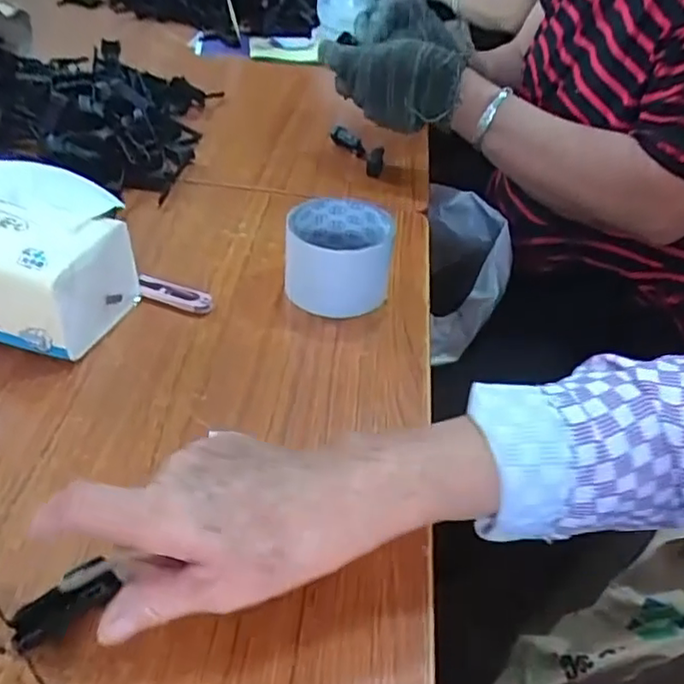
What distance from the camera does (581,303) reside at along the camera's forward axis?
67.9 centimetres

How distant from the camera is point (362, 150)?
0.703m

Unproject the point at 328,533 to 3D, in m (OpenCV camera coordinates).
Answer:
(-0.006, 0.082, 0.269)

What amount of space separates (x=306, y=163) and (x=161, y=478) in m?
0.483

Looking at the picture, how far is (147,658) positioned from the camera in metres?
0.285

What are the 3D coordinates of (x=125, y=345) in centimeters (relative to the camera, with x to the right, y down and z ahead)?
(-15.3, 0.3, 44.4)

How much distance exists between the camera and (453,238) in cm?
84.3

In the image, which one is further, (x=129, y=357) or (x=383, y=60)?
(x=383, y=60)

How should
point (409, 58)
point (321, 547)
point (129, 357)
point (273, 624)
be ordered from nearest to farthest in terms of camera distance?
point (321, 547) < point (273, 624) < point (129, 357) < point (409, 58)

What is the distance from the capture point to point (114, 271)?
1.470 ft

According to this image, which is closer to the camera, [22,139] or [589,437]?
[589,437]

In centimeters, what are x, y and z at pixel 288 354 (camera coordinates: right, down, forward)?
(-3.8, 0.9, 44.4)

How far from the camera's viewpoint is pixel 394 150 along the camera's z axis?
711mm

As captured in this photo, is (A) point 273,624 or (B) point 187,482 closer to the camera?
(B) point 187,482

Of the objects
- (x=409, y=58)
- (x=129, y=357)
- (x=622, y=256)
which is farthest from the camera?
(x=622, y=256)

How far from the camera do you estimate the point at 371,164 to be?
0.658 meters

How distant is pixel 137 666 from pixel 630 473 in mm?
248

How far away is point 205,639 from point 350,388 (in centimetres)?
19.0

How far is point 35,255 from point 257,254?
0.194 m

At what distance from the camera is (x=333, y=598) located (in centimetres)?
31.5

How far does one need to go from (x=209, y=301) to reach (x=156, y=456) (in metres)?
0.147

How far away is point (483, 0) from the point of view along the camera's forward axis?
1130 millimetres

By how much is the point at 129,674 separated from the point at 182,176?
0.485 meters
